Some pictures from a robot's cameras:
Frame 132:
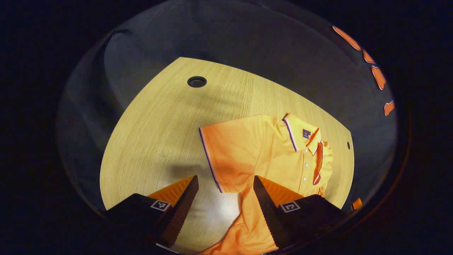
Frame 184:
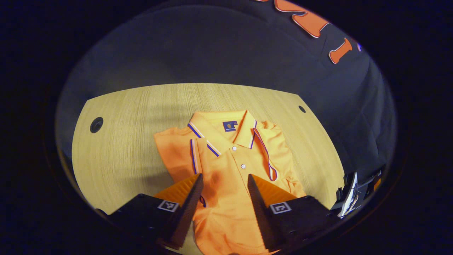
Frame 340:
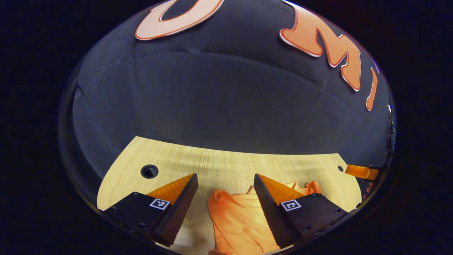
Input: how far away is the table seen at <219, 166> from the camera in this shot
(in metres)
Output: 0.321 m
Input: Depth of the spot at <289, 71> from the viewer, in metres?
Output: 0.199 m
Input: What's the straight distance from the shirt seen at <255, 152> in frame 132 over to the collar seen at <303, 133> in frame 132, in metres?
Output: 0.170 m
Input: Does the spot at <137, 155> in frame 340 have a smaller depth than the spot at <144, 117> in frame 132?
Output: nope
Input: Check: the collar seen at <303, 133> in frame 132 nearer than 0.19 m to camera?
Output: nope
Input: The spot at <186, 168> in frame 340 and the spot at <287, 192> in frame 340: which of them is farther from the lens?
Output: the spot at <186, 168> in frame 340
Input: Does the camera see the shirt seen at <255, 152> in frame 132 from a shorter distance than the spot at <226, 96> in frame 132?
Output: yep
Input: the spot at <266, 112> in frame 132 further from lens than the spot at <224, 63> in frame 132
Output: nope
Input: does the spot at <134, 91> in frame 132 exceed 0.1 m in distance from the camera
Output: yep
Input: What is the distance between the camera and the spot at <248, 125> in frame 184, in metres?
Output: 0.289 m
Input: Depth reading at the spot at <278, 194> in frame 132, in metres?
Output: 0.091 m
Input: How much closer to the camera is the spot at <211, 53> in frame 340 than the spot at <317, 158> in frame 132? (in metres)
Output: 0.073 m
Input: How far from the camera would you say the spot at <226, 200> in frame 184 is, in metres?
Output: 0.178 m
